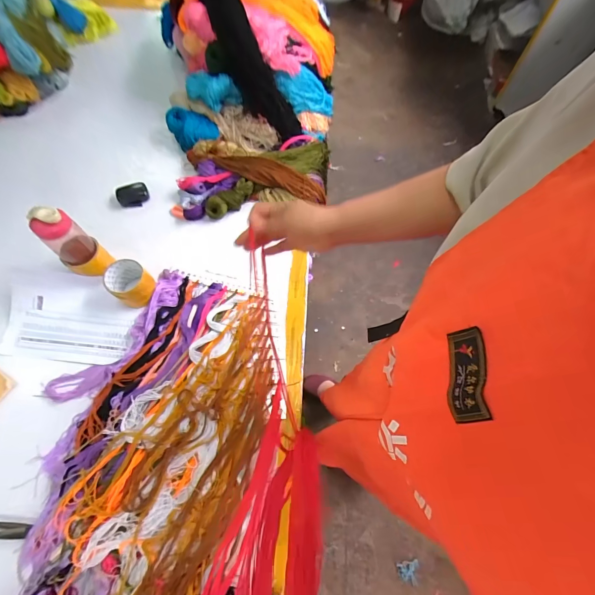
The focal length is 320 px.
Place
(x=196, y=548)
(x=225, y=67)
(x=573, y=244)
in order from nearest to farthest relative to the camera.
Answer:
1. (x=573, y=244)
2. (x=196, y=548)
3. (x=225, y=67)

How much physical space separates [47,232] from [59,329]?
0.22 metres

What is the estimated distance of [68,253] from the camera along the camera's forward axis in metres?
0.66

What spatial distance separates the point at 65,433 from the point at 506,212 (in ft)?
2.56

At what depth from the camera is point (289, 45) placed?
0.89 m

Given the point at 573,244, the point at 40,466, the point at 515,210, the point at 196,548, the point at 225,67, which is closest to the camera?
the point at 573,244

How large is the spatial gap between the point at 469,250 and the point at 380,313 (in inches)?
49.49

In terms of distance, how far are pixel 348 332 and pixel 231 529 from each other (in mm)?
971

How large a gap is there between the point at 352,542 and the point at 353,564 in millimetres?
63

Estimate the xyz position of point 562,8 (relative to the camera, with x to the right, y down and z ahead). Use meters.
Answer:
(1.375, -1.493, 1.717)

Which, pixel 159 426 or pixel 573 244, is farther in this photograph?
pixel 159 426

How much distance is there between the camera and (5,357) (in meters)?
0.67

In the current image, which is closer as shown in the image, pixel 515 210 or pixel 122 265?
pixel 515 210

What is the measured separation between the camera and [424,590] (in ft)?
3.32

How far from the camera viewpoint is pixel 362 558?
41.31 inches

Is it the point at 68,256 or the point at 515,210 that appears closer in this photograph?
the point at 515,210

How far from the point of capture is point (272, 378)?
2.142 feet

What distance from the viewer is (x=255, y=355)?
66.8 centimetres

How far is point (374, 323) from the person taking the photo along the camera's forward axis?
1.47 m

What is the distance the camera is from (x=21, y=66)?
0.97 meters

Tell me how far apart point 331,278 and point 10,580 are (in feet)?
4.10

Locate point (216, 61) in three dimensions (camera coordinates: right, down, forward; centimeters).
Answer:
(-20.3, -59.3, 83.3)

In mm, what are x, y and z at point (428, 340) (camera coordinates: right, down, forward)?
(98, 33, 234)
